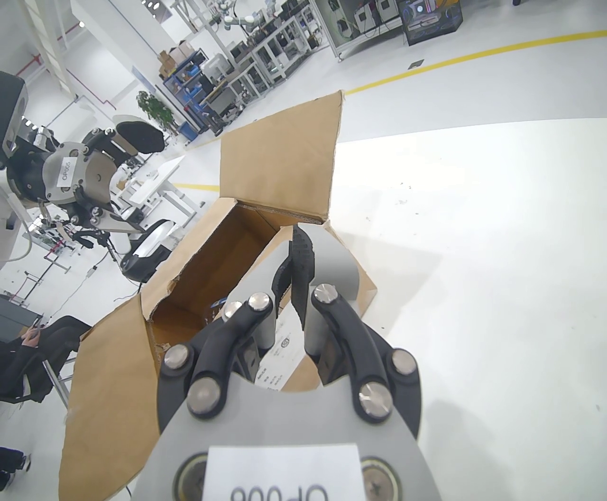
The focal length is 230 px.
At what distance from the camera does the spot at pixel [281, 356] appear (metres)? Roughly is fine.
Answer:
0.25m
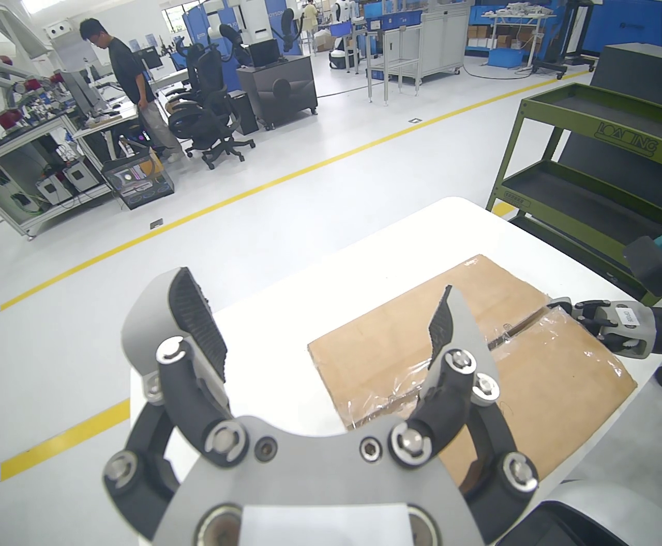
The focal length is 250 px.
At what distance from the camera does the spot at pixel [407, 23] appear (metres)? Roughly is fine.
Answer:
2.93m
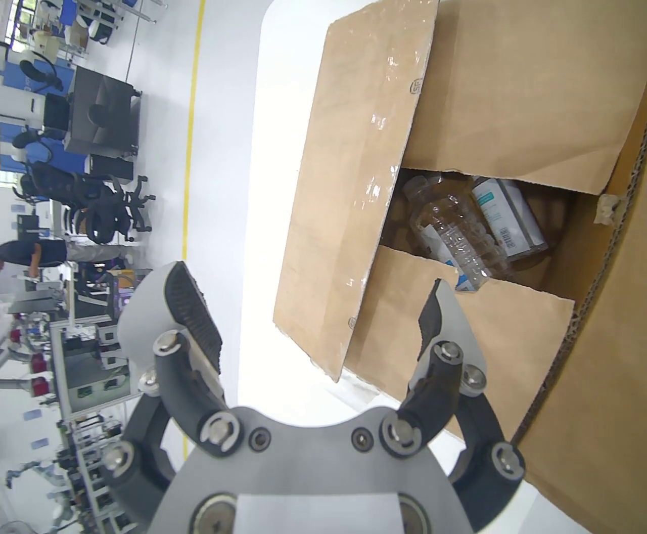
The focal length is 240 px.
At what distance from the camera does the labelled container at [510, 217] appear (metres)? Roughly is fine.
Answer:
0.24m
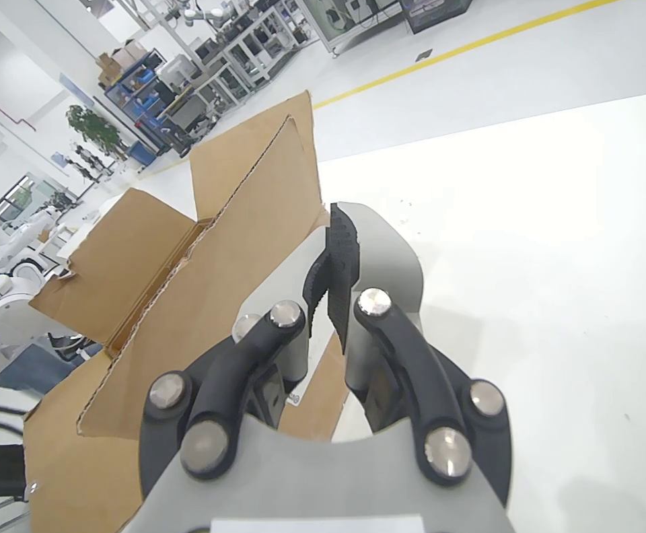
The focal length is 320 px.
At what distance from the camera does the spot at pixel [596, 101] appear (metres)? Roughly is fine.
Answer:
1.07m
